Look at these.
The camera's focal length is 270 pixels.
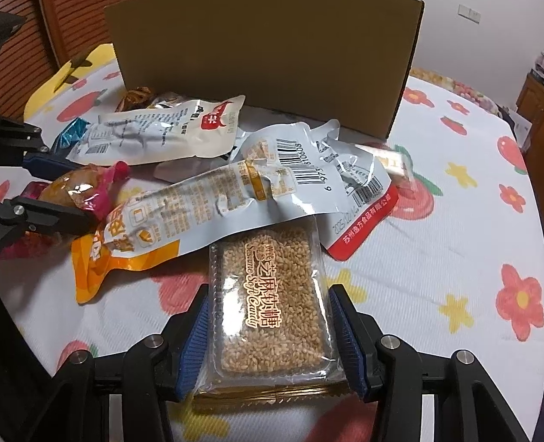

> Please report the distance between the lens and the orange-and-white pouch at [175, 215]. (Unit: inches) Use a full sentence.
Seen from the camera, the orange-and-white pouch at [175, 215] lies at a depth of 4.0 inches.
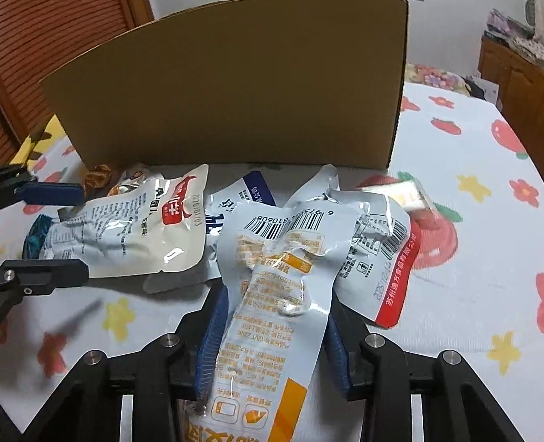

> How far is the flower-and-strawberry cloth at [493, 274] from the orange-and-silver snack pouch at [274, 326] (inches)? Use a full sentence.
A straight line from the flower-and-strawberry cloth at [493, 274] to the orange-and-silver snack pouch at [274, 326] would be 5.3 inches long.
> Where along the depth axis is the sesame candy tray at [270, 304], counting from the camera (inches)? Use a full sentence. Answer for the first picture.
In camera coordinates, the sesame candy tray at [270, 304] has a depth of 3.4 inches.
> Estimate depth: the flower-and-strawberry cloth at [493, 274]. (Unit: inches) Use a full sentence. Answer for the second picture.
The flower-and-strawberry cloth at [493, 274] has a depth from the camera of 4.5 inches.
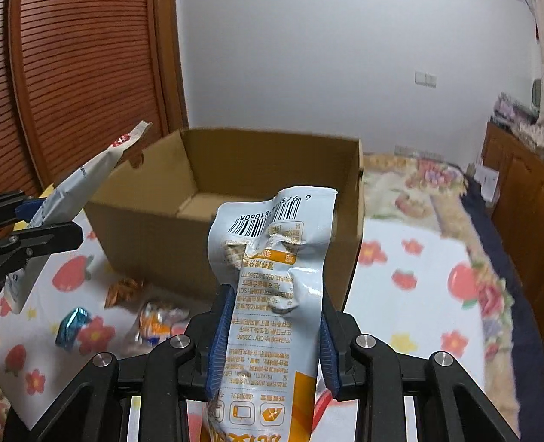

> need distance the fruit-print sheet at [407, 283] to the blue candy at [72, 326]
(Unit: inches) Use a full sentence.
Going straight from the fruit-print sheet at [407, 283] to the blue candy at [72, 326] covers 16.2 inches.
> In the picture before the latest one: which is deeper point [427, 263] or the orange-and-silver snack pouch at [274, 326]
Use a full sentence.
Ranking point [427, 263] and the orange-and-silver snack pouch at [274, 326] by depth, the farther comes out as point [427, 263].
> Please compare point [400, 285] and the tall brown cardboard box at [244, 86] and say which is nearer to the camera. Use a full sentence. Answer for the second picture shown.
Between point [400, 285] and the tall brown cardboard box at [244, 86], the lens is nearest to point [400, 285].
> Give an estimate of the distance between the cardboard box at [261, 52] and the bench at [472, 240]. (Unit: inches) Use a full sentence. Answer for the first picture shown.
The estimated distance from the bench at [472, 240] to the cardboard box at [261, 52] is 8.3 inches.
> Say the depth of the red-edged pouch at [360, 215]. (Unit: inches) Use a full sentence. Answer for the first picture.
Measured from the camera, the red-edged pouch at [360, 215] is 5.8 inches away.
